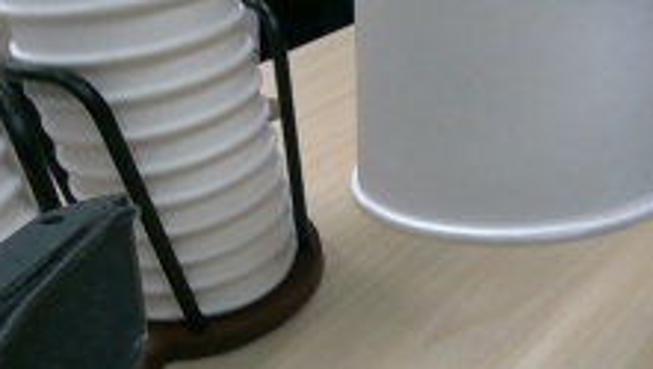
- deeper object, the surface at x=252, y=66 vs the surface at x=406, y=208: The surface at x=252, y=66
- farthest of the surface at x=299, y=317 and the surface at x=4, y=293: The surface at x=299, y=317
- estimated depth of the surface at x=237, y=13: 24.5 centimetres
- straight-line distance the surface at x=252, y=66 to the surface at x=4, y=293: 20.1 centimetres
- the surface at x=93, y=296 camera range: 7.9 centimetres
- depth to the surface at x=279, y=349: 26.7 centimetres
